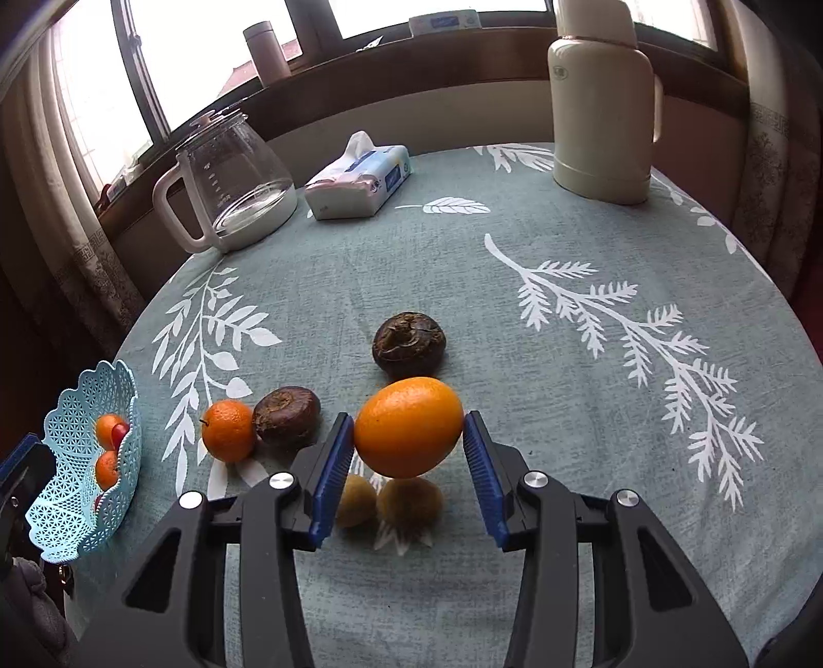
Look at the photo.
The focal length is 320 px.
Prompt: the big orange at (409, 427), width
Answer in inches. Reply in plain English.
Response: A gripper closing on the big orange at (409, 427) needs an opening of about 1.7 in.

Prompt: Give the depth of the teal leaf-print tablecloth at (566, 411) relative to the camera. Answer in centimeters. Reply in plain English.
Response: From the viewpoint of this photo, the teal leaf-print tablecloth at (566, 411) is 14.8 cm away.

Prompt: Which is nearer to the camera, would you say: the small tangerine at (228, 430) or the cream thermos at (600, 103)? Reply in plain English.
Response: Between the small tangerine at (228, 430) and the cream thermos at (600, 103), the one that comes first in depth is the small tangerine.

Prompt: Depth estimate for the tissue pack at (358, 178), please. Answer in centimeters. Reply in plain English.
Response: The tissue pack at (358, 178) is at a depth of 31.9 cm.

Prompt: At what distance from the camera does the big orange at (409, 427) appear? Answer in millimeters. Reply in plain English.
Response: The range from the camera to the big orange at (409, 427) is 109 mm.

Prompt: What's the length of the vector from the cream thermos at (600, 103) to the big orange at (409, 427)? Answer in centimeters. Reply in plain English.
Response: The Euclidean distance from the cream thermos at (600, 103) to the big orange at (409, 427) measures 33.5 cm.

